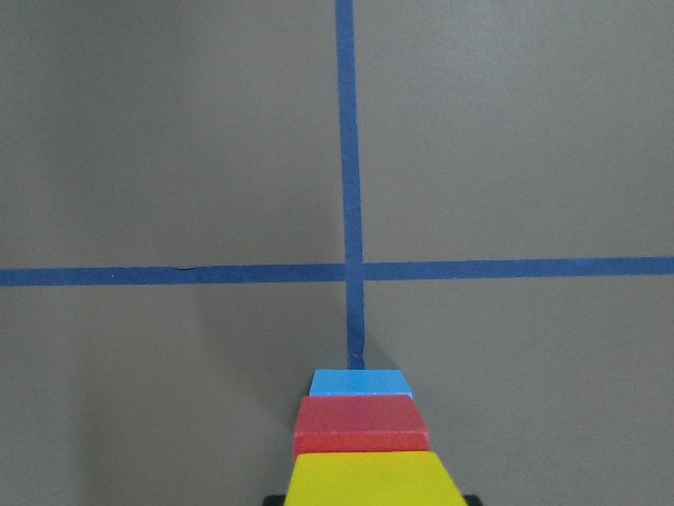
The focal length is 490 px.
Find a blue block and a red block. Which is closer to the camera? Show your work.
Blue block: pixel (331, 382), depth ~ 24.8 cm
Red block: pixel (340, 422), depth ~ 19.1 cm
Compare the depths: 19.1 < 24.8
Closer to the camera: red block
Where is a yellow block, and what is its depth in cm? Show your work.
Location: (392, 479)
Edges: (292, 478), (451, 478)
Size in pixels = 451 - 292 = 159 px
Physical size ~ 5.2 cm
Distance = focal length * physical size / size in pixels = 490 * 5.2 / 159 = 16.0 cm
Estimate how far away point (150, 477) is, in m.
0.276
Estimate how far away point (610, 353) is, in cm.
27.0
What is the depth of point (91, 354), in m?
0.277
